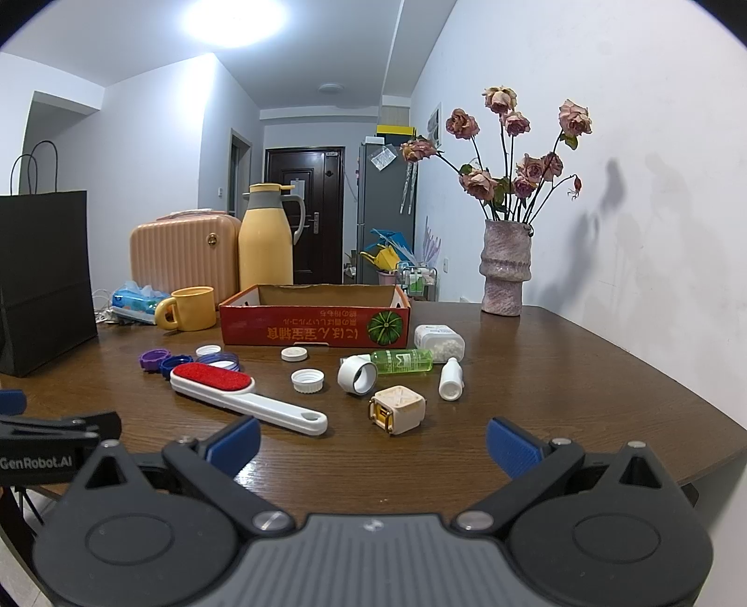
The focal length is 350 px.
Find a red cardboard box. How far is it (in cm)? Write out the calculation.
Pixel: (265, 314)
Edges: (220, 314), (409, 317)
Apparent span = √((409 − 220)² + (317 − 314)²) = 189 px
Real span ≈ 32.7 cm
Distance from the camera = focal length × real span / apparent span = 350 × 32.7 / 189 = 60.6 cm
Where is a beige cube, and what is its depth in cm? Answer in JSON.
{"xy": [395, 409], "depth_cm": 33.9}
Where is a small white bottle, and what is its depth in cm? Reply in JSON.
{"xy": [449, 388], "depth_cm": 41.7}
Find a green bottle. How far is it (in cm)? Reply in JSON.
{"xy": [390, 361], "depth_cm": 48.1}
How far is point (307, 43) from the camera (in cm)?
230.9
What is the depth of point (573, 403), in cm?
40.7
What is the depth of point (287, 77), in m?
3.058
